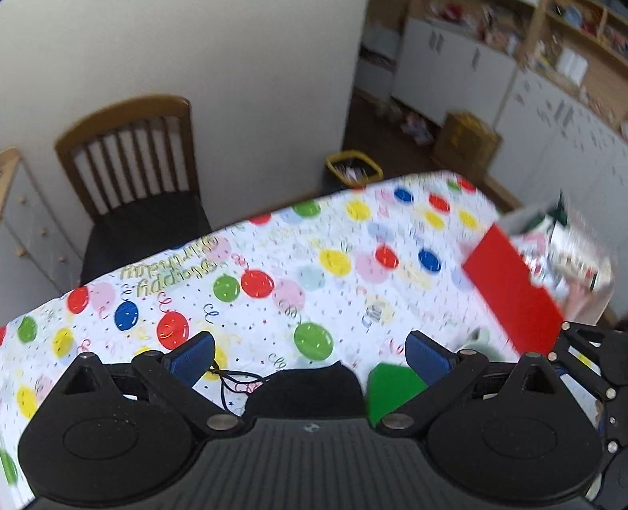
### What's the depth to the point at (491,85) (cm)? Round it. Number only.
155

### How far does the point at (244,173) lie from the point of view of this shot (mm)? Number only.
1199

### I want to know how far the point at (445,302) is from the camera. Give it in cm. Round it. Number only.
40

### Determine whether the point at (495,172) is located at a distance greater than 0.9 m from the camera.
Yes.

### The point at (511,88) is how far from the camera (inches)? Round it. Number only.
56

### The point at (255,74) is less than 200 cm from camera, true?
Yes.

